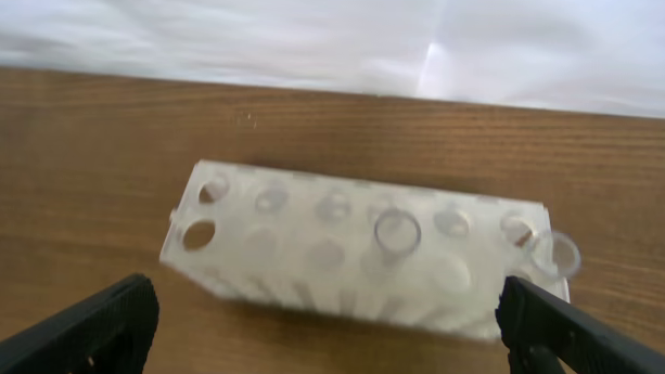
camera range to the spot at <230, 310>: 0.240 m.
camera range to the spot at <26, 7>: 0.297 m.
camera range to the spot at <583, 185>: 0.279 m.
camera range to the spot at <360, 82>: 0.318 m.
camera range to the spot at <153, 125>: 0.320 m.
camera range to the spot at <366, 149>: 0.299 m.
